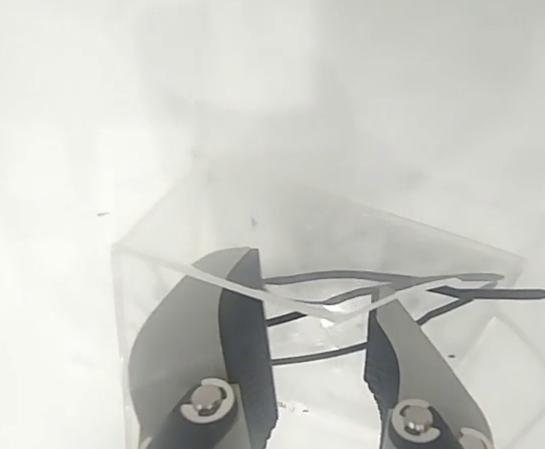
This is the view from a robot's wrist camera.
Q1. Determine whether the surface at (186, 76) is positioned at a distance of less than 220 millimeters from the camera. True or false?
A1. True

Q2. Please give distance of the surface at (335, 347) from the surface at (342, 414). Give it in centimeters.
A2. About 3.5 centimeters

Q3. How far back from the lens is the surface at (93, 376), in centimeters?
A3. About 19.9 centimeters

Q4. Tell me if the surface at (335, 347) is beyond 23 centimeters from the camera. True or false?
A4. False

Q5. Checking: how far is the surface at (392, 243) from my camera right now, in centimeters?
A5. About 12.7 centimeters

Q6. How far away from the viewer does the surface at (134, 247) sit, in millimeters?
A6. About 155 millimeters

